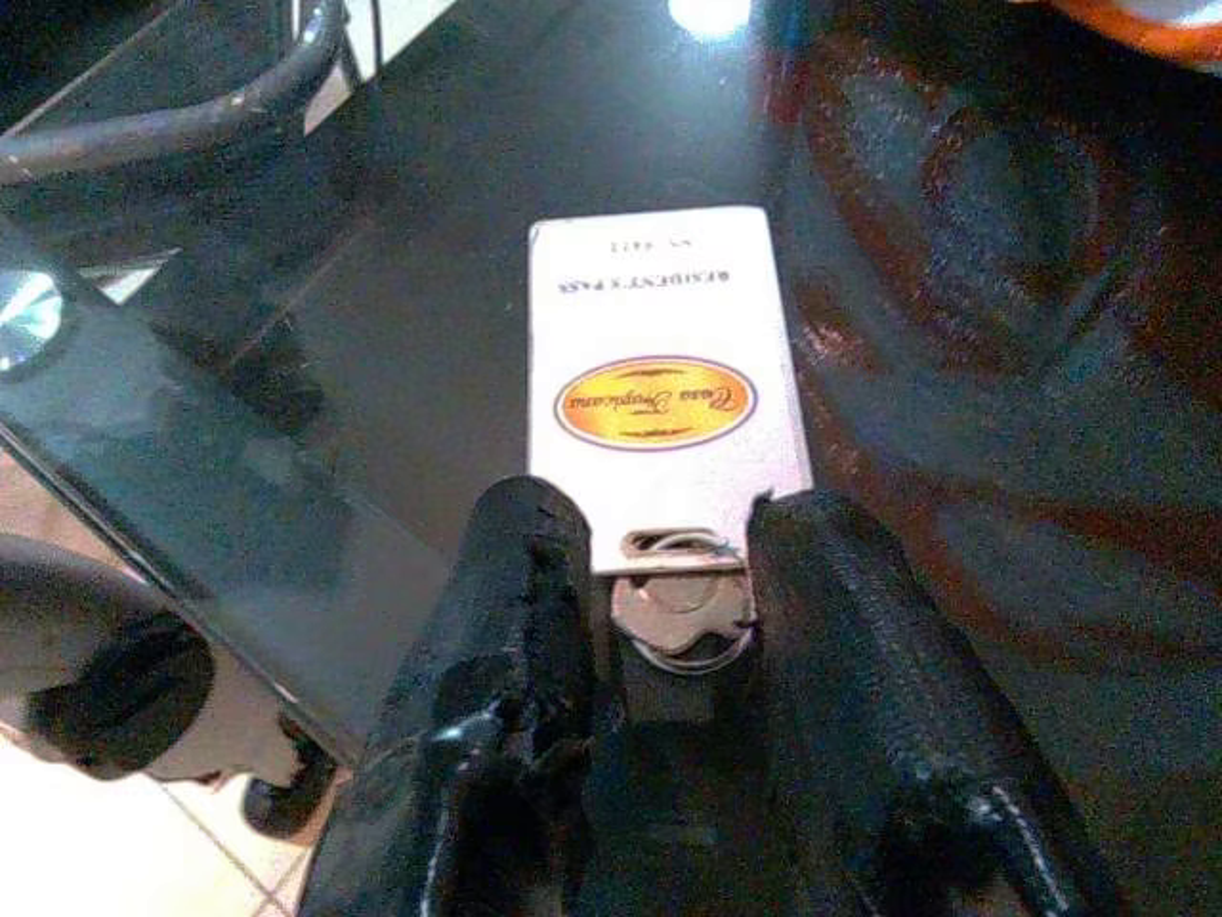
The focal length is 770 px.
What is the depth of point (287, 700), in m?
0.124
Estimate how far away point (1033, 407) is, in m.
0.139
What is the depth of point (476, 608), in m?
0.069
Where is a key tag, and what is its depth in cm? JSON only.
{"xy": [663, 396], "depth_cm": 13.0}
